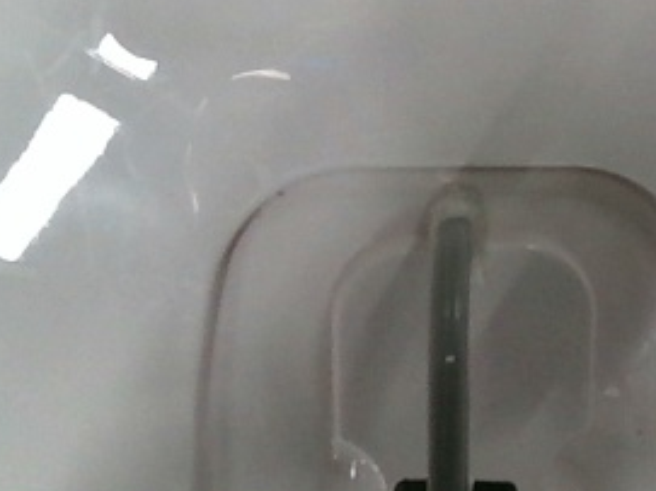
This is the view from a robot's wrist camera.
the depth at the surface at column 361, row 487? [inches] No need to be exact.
~8 in
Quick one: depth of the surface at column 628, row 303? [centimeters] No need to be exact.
~20 cm
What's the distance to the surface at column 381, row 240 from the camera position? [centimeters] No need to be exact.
~20 cm
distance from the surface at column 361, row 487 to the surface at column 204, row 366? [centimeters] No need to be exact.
~4 cm
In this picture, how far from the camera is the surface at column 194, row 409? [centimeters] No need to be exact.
~21 cm
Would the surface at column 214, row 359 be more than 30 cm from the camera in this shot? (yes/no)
no
